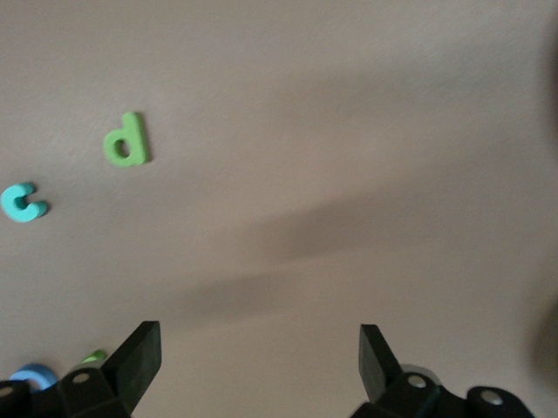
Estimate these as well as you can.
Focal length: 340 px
Q1. Find which of the spot at (373,384) and the spot at (87,291) lies farther from the camera.
A1. the spot at (87,291)

Q2. depth from camera for the spot at (302,223)
I need it in meters. Roughly is fine.
A2. 0.23 metres

Q3. Tell me how far into the scene the spot at (540,117) sits, measured from the camera. I need it in meters. Roughly is fine.
A3. 0.21 metres

Q4. How far off is the spot at (473,136) from whoever took this picture? I need it in meters. Roughly is fine.
A4. 0.22 metres

Q5. Is the spot at (147,77) less than 0.26 metres out from the lens?
A5. yes

Q6. From the camera, how far is the spot at (219,159)? I need it in meters. Roughly is fine.
A6. 0.22 metres

